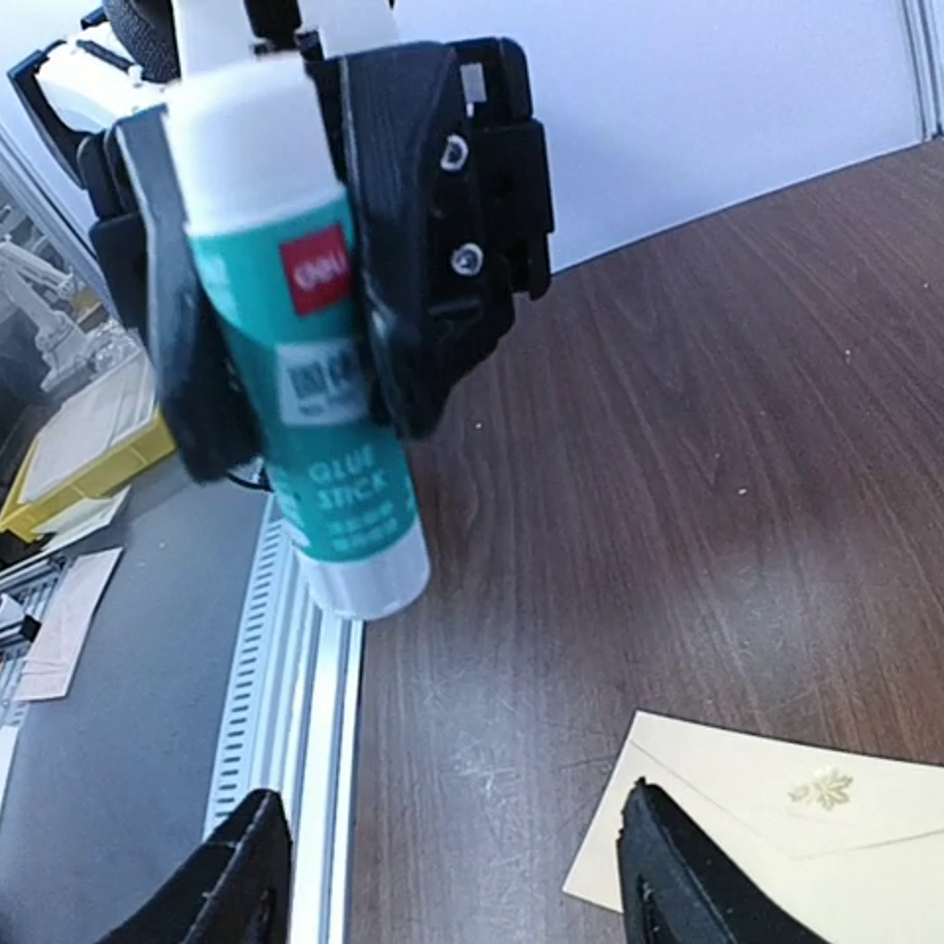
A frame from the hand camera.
Could you work out the full three-part move from my fingertips to the white cap at (248, 148)?
a) right by 22 mm, down by 92 mm, forward by 7 mm
b) left by 22 mm, down by 92 mm, forward by 7 mm
c) left by 22 mm, up by 92 mm, forward by 7 mm
d) right by 22 mm, up by 92 mm, forward by 7 mm

c

How much approach distance remains between the fingertips and the glue stick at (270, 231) in millimetres?

8 mm.

How much do I need to move up or down, in my own frame, to center the gripper on the glue stick?
a) up by 83 mm
b) down by 83 mm

a

Along the approach direction, how far is the envelope at (878, 850) past the fingertips?
a) 81 mm
b) 126 mm

a

Which way is the glue stick, left or right of the gripper jaws?
a) right
b) left

b

tell me up or down in the wrist image to point at the envelope at (878, 850)
a) down
b) up

a

The envelope at (878, 850), left or right of the fingertips, and how much?
a) right by 205 mm
b) left by 205 mm

a

